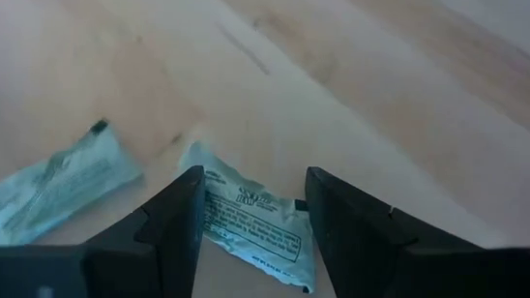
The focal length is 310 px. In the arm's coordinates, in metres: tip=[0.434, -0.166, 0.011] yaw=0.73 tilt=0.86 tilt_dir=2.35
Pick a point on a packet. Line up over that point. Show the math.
Packet: pixel (26, 204)
Where the gripper would land: (256, 181)
Offset right in the image ≈ -0.075 m
Offset up in the image ≈ -0.011 m
Image right, in the arm's axes = (cos(yaw), sin(yaw)) = (cos(0.73), sin(0.73)) = (0.745, 0.667)
Image up, in the arm's axes = (-sin(yaw), cos(yaw)) = (-0.667, 0.745)
Move = offset right · image right + offset up · image up = -0.075 · (0.745, 0.667) + (-0.011) · (-0.667, 0.745) = (-0.049, -0.058) m
New position = tip + move = (0.434, -0.166) + (-0.049, -0.058) = (0.385, -0.224) m
Length of the move = √((-0.049)² + (-0.058)²) = 0.076 m
Lined up before moving (within 0.02 m)? 0.076 ≥ 0.02, so no
